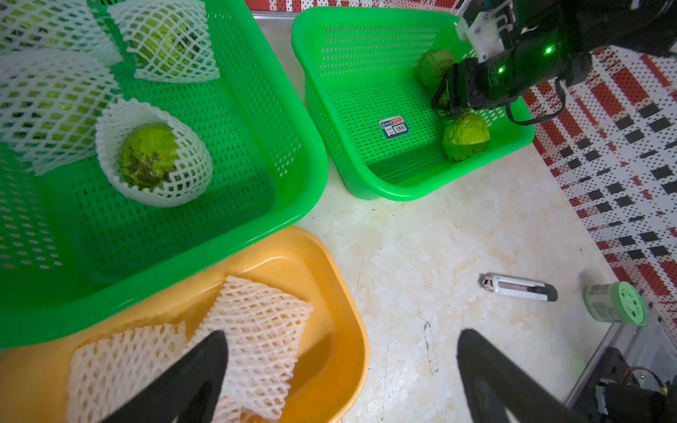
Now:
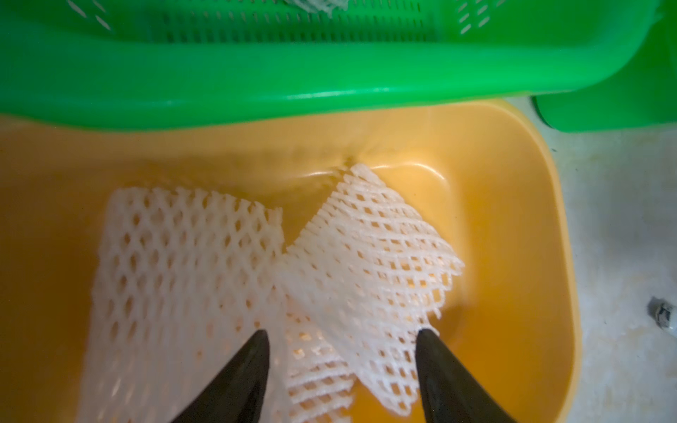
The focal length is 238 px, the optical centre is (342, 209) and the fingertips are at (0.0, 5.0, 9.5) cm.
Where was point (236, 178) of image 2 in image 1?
[152, 313]
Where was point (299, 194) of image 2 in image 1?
[197, 306]
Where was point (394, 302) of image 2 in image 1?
[260, 351]
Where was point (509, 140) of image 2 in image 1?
[302, 240]
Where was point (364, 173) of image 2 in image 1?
[234, 279]
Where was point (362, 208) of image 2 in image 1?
[235, 301]
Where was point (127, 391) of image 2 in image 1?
out of view
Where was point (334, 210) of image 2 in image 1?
[218, 309]
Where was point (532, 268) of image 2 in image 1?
[339, 300]
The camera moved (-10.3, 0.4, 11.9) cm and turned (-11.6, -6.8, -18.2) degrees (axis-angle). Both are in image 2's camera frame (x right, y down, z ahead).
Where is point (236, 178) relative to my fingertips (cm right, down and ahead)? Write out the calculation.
Match in image 1: (152, 313)
Lens distortion: small
Without the rotation = (152, 313) rotated by (11.6, 6.8, 18.2) degrees = (188, 203)
Parallax in x = 188 - 236 = -48 px
Pixels from centre = 188 - 342 = -154 px
Depth = (focal length · move right - pixels from centre · move ahead) / parallax = (238 · (-10.3) - (-154) · 11.9) / (-48) = (-2451.4 - (-1832.6)) / (-48) = -618.8 / (-48) = 12.9 cm
Right of the camera ≈ -5.8 cm
Down from the camera ≈ -1.5 cm
Offset = (right, down, depth) - fingertips = (-5.8, -1.5, 12.9) - (0.0, 5.0, 9.5) = (-5.8, -6.5, 3.4) cm
Would closing now pinch that exact spot? no
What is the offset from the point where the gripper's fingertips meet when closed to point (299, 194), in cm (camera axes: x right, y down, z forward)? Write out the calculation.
Match in image 1: (197, 306)
Lens distortion: small
Without the rotation = (197, 306) rotated by (11.6, 6.8, 18.2) degrees = (225, 210)
Parallax in x = 225 - 299 = -74 px
Pixels from centre = 225 - 342 = -117 px
Depth = (focal length · move right - pixels from centre · move ahead) / parallax = (238 · (-10.3) - (-117) · 11.9) / (-74) = (-2451.4 - (-1392.3)) / (-74) = -1059.1 / (-74) = 14.3 cm
Right of the camera = (x - centre x) · depth / focal length = (299 - 342) · 14.3 / 238 = -2.6 cm
Down from the camera = (y - centre y) · depth / focal length = (194 - 209) · 14.3 / 238 = -0.9 cm
Offset = (right, down, depth) - fingertips = (-2.6, -0.9, 14.3) - (0.0, 5.0, 9.5) = (-2.6, -5.9, 4.8) cm
Would closing now pinch that exact spot? no
